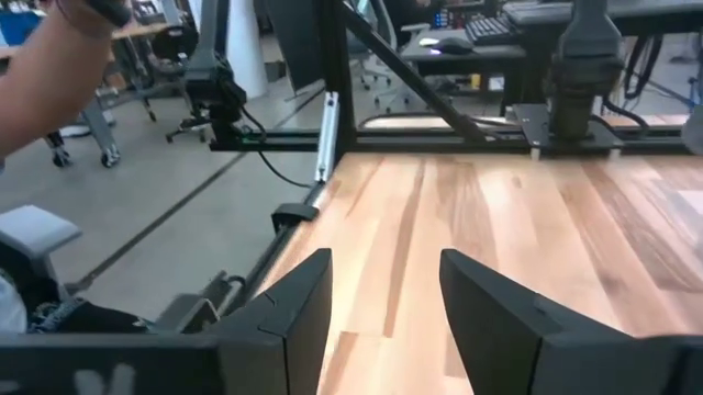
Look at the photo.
Can you tell me which is farther away, pixel (134,207) or pixel (676,155)?
=> I think pixel (134,207).
Tell me how far into the scene pixel (330,181) sits, measured from the camera. No need to be exact.
=> 22 inches, roughly.
Which one is more in the foreground, pixel (287,371) or pixel (108,249)?
=> Pixel (287,371) is in front.
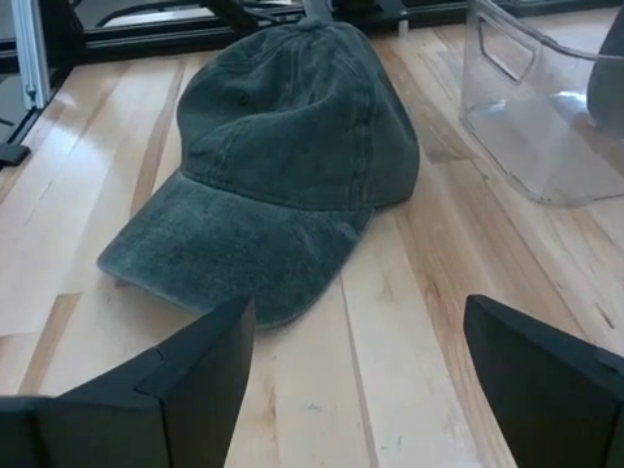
Can you tell me which is farther away, pixel (170,417) or pixel (550,190)?
=> I think pixel (550,190).
Tell me how far into the scene pixel (17,83) sits, measured from the camera. No need to be exact.
=> 19 inches, roughly.
Which one is more in the foreground, pixel (311,139) or pixel (416,143)?
=> Pixel (311,139) is in front.
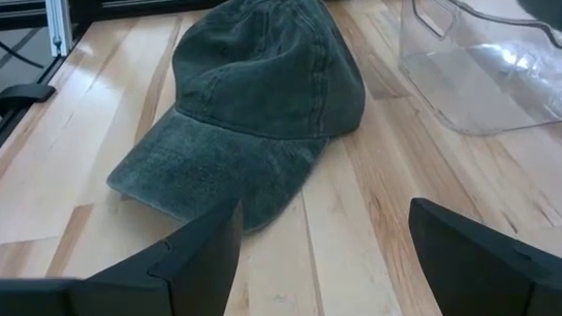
Can you tell me which is farther away, pixel (305,257) or pixel (367,54)?
=> I think pixel (367,54).
Tell me how far into the scene pixel (458,108) sits, measured from the camera. No need to be exact.
=> 12 inches, roughly.
Which one is more in the foreground, pixel (324,26) or pixel (160,193)?
=> Pixel (160,193) is in front.
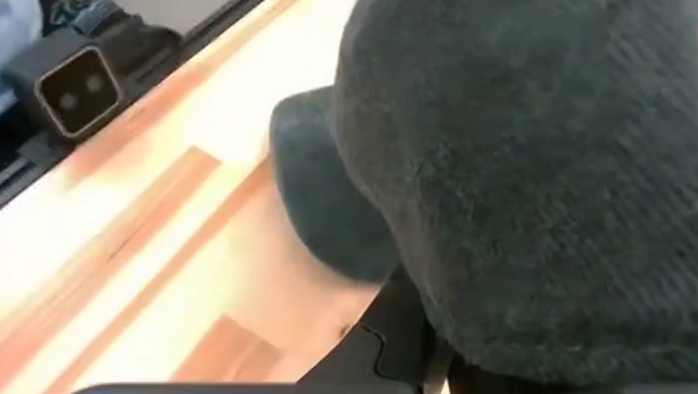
Can you tell me which is farther away, pixel (391,303) or pixel (119,357)?
=> I think pixel (119,357).
Tell me how far into the scene pixel (183,185) sits, measured from the camera. No need to be exact.
=> 12 inches, roughly.
